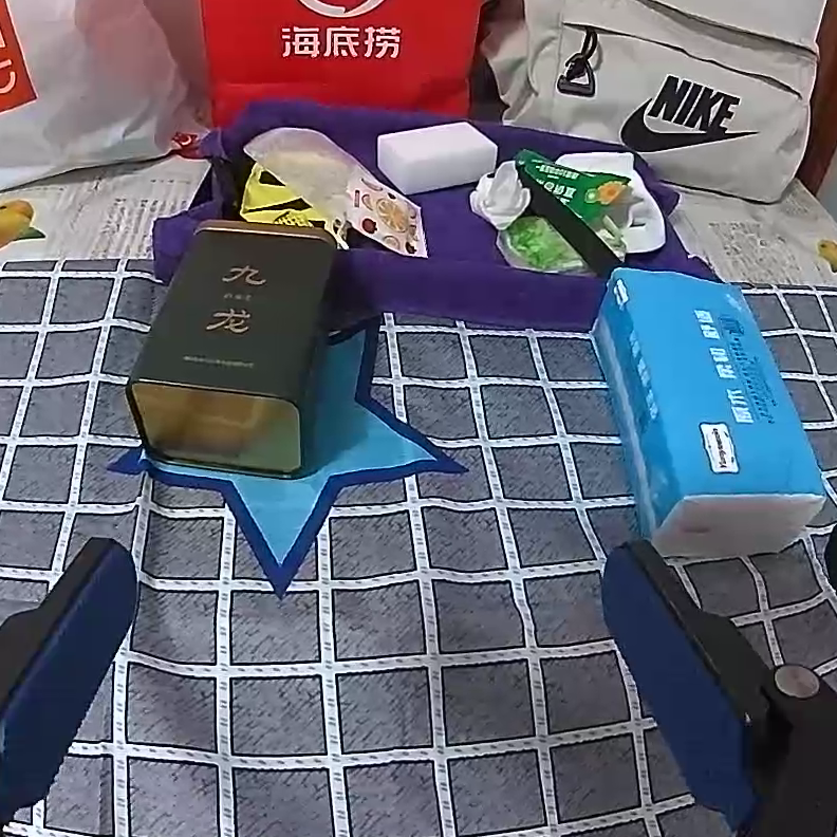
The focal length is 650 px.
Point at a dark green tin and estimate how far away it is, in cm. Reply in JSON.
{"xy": [231, 350], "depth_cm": 28.1}
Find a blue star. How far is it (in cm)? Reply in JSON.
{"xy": [316, 483], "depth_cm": 31.1}
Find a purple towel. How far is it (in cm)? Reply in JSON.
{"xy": [445, 281], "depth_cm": 37.4}
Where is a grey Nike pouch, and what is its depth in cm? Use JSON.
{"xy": [666, 91], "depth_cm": 48.8}
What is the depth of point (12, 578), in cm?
25.6
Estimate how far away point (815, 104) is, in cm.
64.1
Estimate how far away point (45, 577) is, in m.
0.258
